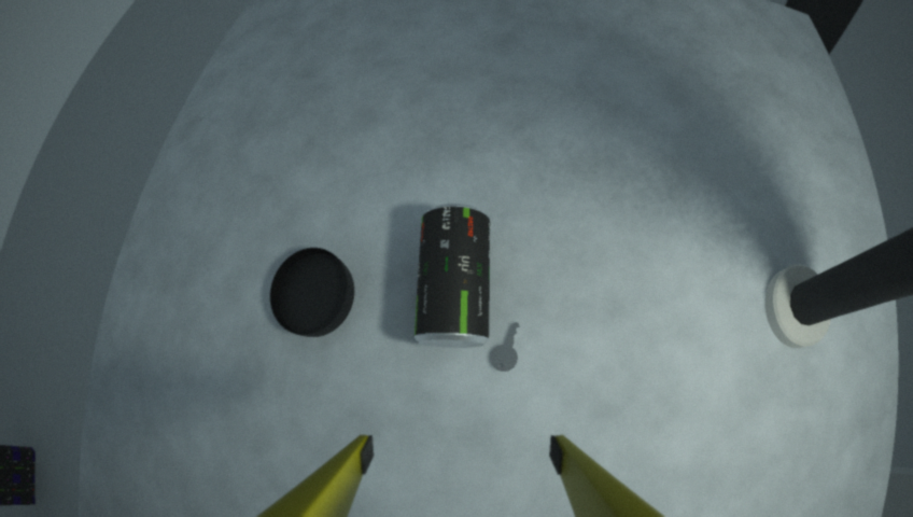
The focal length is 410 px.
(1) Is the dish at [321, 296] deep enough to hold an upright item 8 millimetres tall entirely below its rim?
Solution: Yes.
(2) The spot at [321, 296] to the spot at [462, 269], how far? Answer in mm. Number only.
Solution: 170
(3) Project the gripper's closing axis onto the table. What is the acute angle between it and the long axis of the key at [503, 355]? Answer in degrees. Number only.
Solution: 85
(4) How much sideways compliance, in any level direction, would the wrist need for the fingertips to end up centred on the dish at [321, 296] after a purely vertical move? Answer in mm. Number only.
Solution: 227
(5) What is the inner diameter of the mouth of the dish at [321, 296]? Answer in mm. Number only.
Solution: 93
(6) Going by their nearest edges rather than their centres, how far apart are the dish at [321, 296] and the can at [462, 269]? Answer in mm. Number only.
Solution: 77
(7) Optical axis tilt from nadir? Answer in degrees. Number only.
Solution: 21
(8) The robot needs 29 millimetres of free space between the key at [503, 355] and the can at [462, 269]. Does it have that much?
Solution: No.
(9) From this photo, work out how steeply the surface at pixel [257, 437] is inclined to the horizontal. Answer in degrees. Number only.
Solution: 0
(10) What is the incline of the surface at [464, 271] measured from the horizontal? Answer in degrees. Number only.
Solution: 26
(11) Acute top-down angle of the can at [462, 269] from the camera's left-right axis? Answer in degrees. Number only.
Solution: 88
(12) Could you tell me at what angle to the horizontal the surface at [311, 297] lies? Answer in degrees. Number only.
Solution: 0
